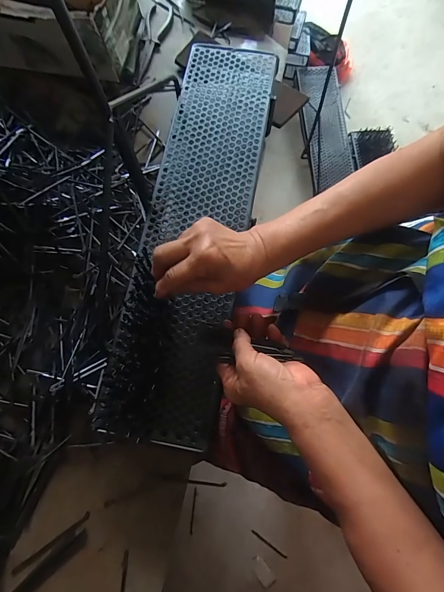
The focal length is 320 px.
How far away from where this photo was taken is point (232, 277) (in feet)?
1.10

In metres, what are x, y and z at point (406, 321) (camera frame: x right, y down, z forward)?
(0.163, 0.022, 0.287)

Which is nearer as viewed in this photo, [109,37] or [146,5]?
[109,37]

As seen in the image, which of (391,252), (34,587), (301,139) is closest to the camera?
(391,252)

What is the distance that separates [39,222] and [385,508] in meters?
0.56

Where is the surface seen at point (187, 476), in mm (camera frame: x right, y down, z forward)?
(-49, 252, 452)

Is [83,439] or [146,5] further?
[146,5]

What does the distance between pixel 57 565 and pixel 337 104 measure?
1.40m

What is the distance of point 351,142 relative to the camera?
1105 millimetres

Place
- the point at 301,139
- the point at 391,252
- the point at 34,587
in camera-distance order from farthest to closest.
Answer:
the point at 301,139 > the point at 34,587 > the point at 391,252

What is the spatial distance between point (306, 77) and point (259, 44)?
626mm

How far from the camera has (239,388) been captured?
1.059ft

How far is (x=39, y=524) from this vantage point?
42.6 centimetres

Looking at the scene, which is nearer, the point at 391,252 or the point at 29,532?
the point at 391,252

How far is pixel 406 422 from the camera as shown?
27.4 centimetres

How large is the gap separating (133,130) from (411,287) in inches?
21.17

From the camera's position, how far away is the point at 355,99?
1290 millimetres

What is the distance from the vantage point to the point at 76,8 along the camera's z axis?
24.55 inches

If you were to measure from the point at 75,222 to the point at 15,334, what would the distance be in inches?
7.47

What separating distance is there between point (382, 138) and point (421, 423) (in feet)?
3.62

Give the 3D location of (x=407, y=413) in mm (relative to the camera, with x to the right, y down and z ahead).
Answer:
(155, 98, 270)

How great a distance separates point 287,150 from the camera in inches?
45.37

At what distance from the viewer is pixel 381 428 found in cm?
29.8
